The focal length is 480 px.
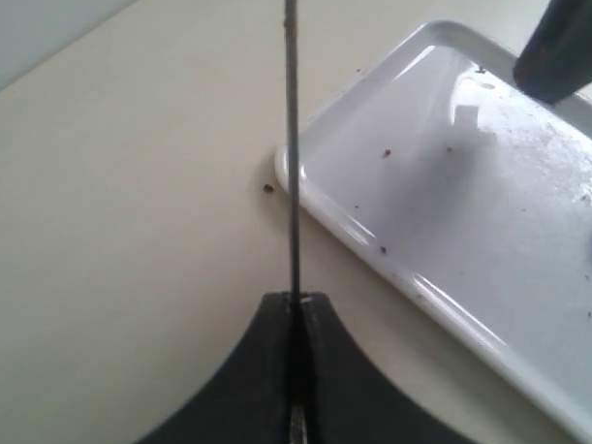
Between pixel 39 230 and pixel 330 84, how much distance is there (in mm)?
199

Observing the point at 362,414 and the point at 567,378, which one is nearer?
the point at 362,414

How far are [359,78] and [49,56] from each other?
0.211 meters

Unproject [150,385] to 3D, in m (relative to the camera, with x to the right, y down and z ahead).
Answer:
(-0.069, 0.077, 0.230)

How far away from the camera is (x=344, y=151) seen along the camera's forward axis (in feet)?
0.965

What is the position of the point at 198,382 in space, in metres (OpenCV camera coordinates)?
(-0.047, 0.076, 0.232)

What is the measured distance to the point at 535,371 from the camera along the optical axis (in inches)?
9.71

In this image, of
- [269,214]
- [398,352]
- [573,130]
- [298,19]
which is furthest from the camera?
[298,19]

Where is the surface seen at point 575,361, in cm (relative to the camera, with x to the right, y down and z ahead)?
(14.2, 7.1, 25.1)

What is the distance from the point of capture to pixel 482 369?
0.246 meters

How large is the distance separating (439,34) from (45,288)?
0.303 metres

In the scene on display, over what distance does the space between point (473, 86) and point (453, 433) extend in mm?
306

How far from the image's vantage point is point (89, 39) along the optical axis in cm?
32.6

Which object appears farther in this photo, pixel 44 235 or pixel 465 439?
pixel 44 235

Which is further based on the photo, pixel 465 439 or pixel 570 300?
pixel 570 300

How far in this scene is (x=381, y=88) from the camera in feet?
1.046

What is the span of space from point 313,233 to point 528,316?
122mm

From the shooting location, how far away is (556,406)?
23.9cm

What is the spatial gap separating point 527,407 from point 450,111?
0.179 meters

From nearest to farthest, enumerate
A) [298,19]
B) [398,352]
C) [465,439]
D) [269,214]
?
[465,439], [398,352], [269,214], [298,19]

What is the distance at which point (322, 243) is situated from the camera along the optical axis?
0.268 meters

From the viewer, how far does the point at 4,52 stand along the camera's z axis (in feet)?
0.964

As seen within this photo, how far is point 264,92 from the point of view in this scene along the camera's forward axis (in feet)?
1.032
